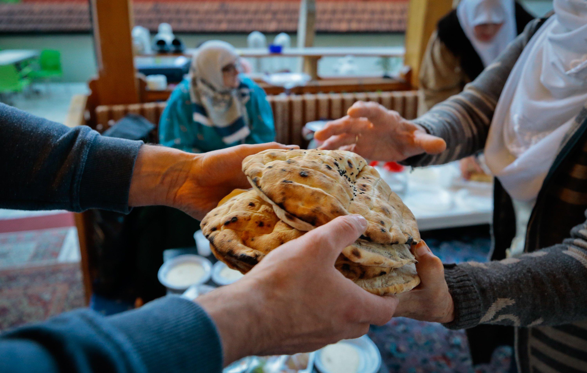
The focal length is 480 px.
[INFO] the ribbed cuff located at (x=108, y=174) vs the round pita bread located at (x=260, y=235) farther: the ribbed cuff
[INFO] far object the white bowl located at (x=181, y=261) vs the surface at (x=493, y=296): the white bowl located at (x=181, y=261)
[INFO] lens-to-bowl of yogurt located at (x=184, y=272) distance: 39.5 inches
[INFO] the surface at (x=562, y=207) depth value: 28.7 inches
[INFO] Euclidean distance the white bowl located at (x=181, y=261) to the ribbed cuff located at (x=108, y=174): 17.7 inches
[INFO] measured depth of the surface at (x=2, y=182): 24.0 inches
